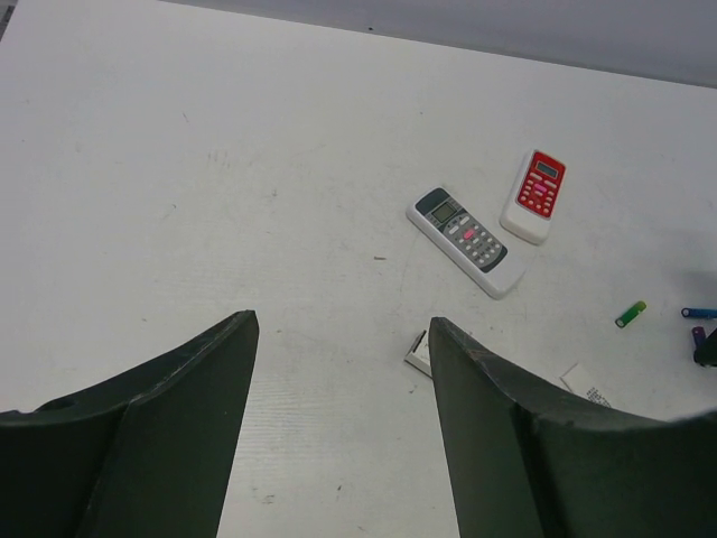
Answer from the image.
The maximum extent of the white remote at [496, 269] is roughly five inches.
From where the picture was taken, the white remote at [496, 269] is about seventeen inches away.
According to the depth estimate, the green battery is eighteen inches from the camera.
